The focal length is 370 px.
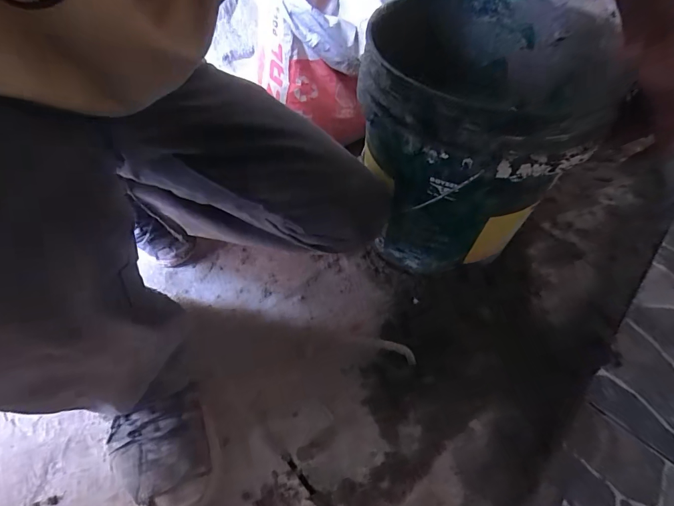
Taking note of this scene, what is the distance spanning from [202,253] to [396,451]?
1.378 feet

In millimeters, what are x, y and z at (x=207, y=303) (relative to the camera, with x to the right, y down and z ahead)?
(-200, 78, 572)

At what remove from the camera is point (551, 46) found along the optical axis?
1.639 ft

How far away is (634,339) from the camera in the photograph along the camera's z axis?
1.772ft

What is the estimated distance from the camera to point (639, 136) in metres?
0.420

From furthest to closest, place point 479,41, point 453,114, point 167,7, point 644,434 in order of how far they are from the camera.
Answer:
point 479,41
point 644,434
point 453,114
point 167,7

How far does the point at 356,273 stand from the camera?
610 millimetres

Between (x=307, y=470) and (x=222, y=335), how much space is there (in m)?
0.212

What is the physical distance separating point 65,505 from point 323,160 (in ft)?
1.601

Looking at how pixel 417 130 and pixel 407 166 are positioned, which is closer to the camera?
pixel 417 130

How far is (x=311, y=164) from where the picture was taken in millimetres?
437

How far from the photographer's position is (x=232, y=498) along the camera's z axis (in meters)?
0.429

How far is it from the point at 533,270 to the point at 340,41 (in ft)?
1.617

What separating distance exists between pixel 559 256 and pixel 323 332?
0.409m

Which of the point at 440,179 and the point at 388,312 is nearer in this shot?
the point at 440,179

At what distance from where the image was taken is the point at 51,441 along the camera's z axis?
449 millimetres

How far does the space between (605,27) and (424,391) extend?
48.6cm

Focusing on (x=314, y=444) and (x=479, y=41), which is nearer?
(x=314, y=444)

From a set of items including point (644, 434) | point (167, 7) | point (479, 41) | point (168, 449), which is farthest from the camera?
point (479, 41)

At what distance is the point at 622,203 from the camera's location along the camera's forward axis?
0.660 m

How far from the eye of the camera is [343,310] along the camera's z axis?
1.880 ft

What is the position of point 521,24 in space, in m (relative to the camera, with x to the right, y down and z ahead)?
(0.253, -0.313, 0.517)

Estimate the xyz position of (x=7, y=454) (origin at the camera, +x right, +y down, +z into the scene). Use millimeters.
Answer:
(-392, 240, 437)
